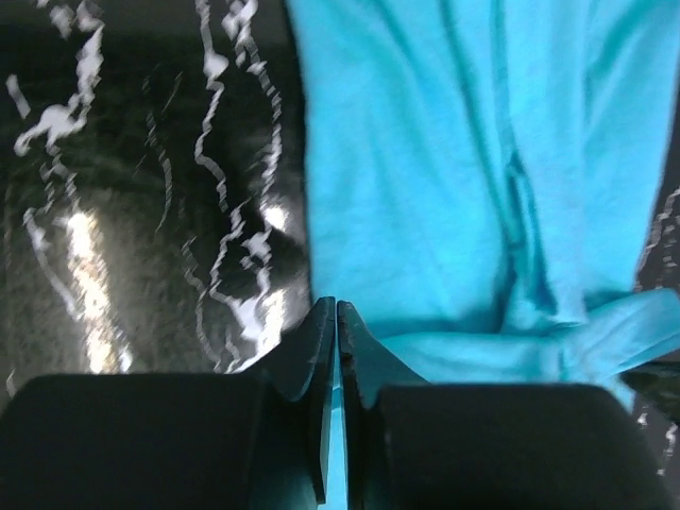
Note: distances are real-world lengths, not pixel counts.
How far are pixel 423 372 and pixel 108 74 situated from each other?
0.172 m

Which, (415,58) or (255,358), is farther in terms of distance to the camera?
(255,358)

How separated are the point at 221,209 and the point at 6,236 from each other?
73mm

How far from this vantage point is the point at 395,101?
0.170 metres

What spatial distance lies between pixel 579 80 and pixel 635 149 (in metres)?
0.053

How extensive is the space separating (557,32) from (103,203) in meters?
0.193

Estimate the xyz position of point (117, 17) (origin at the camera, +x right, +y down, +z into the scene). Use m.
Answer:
(-0.074, -0.080, 0.136)

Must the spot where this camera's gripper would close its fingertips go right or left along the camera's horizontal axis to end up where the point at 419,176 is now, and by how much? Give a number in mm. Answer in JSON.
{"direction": "right", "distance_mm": 36}

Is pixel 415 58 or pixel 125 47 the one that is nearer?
pixel 125 47

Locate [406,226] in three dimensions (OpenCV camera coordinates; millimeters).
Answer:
(29, -14, 186)

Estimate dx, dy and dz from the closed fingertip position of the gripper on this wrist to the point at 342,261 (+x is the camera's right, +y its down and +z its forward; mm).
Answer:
(2, -18, 31)

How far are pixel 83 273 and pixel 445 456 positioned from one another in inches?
6.37

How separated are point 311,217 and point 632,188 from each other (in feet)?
0.540

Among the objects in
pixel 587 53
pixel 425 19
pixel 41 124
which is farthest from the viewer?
pixel 587 53

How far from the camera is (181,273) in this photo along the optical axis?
0.542 ft

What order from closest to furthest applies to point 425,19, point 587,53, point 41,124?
point 41,124
point 425,19
point 587,53

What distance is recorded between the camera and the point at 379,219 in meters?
0.181

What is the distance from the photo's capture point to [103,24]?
13.5 cm

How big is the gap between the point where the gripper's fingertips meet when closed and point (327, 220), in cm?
4.4

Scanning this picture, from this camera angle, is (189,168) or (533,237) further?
(533,237)

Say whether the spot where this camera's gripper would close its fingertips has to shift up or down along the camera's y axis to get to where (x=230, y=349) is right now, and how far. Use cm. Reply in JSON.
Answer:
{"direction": "down", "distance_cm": 2.0}

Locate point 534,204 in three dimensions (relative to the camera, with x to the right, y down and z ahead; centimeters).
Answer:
(8.4, -2.4, 18.0)

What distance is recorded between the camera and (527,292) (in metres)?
0.194

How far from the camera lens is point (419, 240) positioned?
190 millimetres

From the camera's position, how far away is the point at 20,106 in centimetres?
13.4

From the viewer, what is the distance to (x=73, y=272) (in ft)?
0.500

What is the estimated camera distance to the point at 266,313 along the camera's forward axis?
0.596ft
